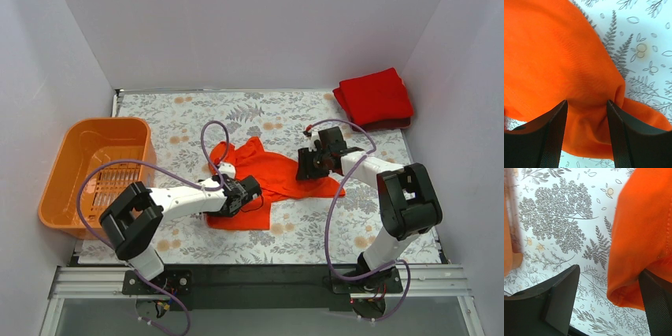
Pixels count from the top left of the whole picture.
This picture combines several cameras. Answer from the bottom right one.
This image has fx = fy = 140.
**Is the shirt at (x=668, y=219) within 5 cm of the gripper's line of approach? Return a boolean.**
false

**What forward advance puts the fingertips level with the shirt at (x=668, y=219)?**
Approximately 15 mm.

